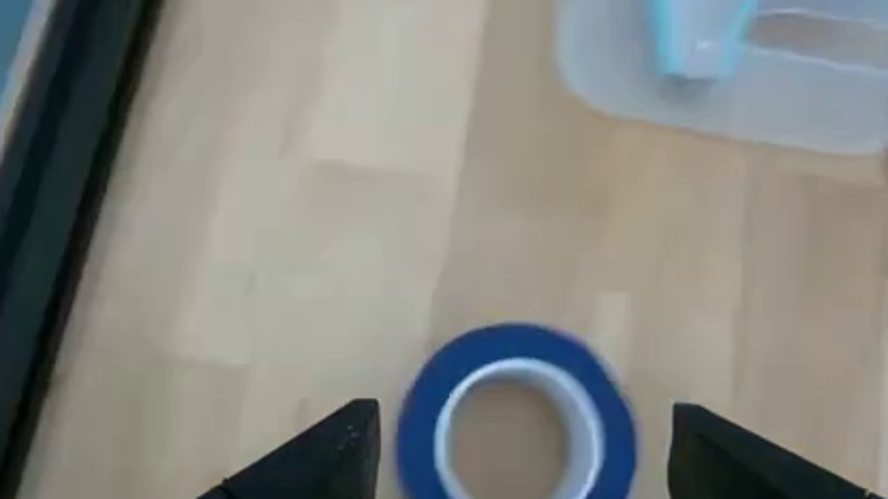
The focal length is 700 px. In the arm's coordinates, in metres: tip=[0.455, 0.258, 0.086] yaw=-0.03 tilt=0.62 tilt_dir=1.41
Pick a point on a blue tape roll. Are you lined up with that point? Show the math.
Blue tape roll: at (514, 444)
Where the gripper would land, going straight down: (466, 459)
Error right in the image ≈ 0.014 m
Error up in the image ≈ 0.004 m
Image right, in the arm's axes = (cos(yaw), sin(yaw)) = (cos(-0.03), sin(-0.03)) = (1.000, -0.030)
Image up, in the arm's axes = (-sin(yaw), cos(yaw)) = (0.030, 1.000)
Move = error right × image right + error up × image up = 0.014 × (1.000, -0.030) + 0.004 × (0.030, 1.000) = (0.014, 0.004) m
Goal = tip + move = (0.455, 0.258) + (0.014, 0.004) = (0.469, 0.262) m
Length of the move = √(0.014² + 0.004²) = 0.015 m
Lined up (within 0.02 m)? 0.015 < 0.02, so yes
